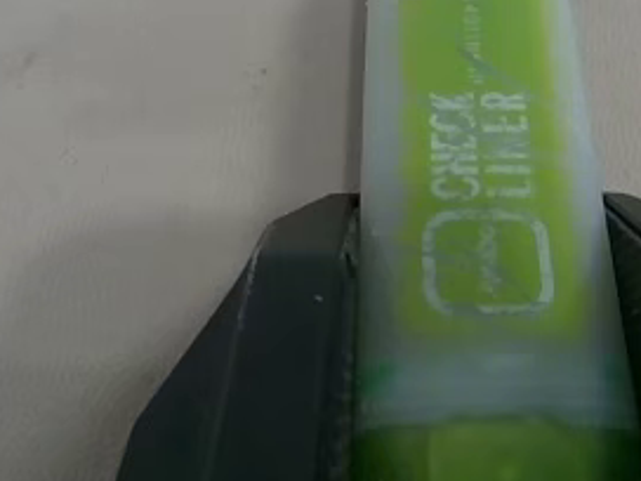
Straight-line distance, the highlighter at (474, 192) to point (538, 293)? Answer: That's roughly 1.3 cm.
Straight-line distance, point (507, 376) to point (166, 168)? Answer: That's roughly 5.6 cm.
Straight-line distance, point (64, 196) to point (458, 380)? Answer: That's roughly 6.0 cm.
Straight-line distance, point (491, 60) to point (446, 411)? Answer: That's roughly 4.5 cm.
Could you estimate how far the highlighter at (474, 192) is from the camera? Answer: Roughly 9.4 cm.
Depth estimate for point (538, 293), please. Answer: Maybe 8.6 cm.
